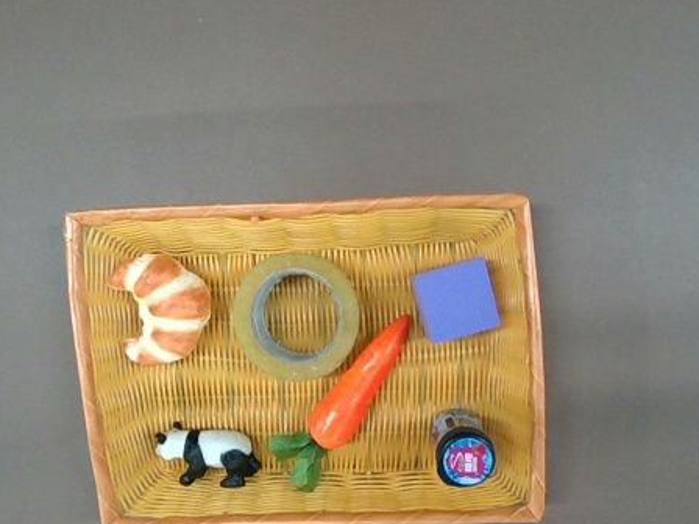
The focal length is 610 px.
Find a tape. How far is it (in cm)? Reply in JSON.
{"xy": [294, 365], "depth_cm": 52.5}
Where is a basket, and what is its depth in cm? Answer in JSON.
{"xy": [379, 481], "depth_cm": 57.3}
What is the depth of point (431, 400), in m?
0.575
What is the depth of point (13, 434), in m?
0.593
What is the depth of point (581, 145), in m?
0.556
